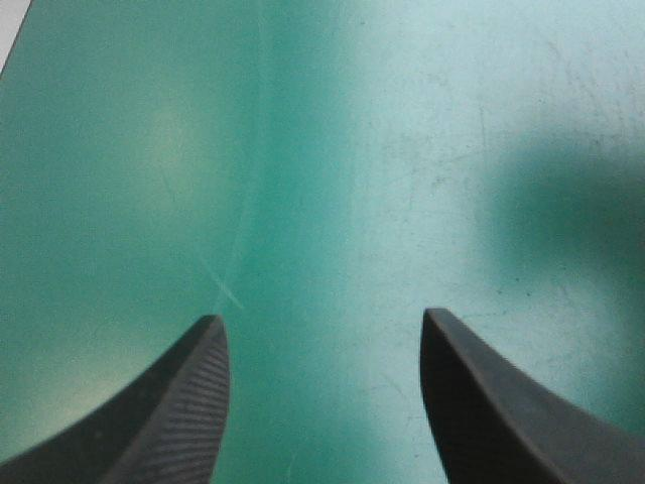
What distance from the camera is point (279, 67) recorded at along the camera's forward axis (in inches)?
14.24

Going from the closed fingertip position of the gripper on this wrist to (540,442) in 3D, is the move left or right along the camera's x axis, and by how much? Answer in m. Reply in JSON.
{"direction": "right", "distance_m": 0.028}

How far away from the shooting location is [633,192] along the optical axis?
31.5 centimetres

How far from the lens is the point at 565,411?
74mm

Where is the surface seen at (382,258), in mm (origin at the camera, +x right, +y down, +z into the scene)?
(39, 25, 304)

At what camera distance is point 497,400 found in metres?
0.078

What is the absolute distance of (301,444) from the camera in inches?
10.49

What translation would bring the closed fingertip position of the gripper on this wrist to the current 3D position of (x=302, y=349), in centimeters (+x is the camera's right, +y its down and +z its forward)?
(-1.0, 4.4, 16.5)

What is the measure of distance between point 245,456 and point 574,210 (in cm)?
24.1

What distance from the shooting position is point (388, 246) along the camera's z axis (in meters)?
0.307

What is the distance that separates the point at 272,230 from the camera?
31.3 centimetres

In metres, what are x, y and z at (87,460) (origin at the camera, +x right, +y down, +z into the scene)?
(-0.030, 0.031, 0.065)

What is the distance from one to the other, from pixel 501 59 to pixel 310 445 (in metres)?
0.284

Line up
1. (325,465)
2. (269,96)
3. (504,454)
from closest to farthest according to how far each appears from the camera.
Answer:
(504,454)
(325,465)
(269,96)

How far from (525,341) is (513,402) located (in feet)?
0.745

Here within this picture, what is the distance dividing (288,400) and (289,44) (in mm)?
247

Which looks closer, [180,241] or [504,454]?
[504,454]

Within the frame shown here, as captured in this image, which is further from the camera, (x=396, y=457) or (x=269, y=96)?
(x=269, y=96)

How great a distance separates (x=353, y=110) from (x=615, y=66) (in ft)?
0.613

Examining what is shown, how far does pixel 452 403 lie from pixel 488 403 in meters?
0.020

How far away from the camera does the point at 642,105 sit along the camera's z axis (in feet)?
1.116

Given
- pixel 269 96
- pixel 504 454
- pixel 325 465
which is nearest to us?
pixel 504 454

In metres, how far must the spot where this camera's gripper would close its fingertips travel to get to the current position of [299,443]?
0.172

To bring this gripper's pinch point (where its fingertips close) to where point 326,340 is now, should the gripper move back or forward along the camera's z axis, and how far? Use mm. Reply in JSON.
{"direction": "forward", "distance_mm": 166}

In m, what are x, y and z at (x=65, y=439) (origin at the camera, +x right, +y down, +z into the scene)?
(-0.036, 0.031, 0.071)

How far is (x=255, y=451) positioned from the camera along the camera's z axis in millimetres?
266
